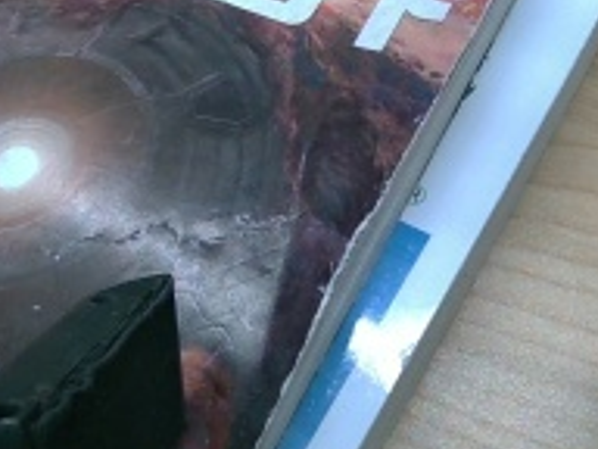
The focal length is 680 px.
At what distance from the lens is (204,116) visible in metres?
0.127

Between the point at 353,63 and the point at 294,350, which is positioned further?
the point at 353,63

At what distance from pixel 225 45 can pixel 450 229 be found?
5.5cm

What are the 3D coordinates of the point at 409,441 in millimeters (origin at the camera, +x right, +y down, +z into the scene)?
(20, 39, 118)

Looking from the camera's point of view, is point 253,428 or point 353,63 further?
point 353,63

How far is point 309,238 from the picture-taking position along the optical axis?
0.111 metres

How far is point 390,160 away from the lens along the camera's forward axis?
0.373 feet

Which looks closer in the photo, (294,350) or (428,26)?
(294,350)

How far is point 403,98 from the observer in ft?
0.390

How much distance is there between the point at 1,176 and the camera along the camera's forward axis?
0.130m

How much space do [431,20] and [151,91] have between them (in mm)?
54

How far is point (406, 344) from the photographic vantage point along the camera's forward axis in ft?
0.357

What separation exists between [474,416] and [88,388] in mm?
74

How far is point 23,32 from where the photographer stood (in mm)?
144

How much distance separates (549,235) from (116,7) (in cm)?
9.7

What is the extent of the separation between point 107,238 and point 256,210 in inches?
1.02

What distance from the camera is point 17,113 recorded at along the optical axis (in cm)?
13.5

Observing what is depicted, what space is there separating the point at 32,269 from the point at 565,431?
0.096 m

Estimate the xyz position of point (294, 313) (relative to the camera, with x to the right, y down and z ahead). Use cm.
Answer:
(0.0, 1.4, 10.6)

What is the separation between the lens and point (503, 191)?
11.8cm

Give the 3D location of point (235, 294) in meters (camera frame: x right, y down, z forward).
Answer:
(-0.010, 0.011, 0.110)
